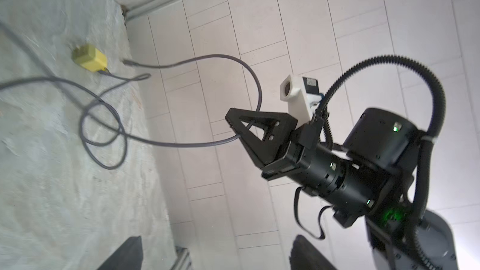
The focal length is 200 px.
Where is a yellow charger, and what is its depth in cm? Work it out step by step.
Location: (89, 57)
Edge pixels: (84, 68), (96, 48)
Size in pixels = √((96 − 84)² + (68 − 48)²) = 23 px
Physical size ≈ 4.3 cm
Distance from the camera = focal length × physical size / size in pixels = 200 × 4.3 / 23 = 37.4 cm
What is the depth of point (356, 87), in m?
0.525
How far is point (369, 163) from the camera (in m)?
0.235
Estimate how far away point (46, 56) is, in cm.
32.5
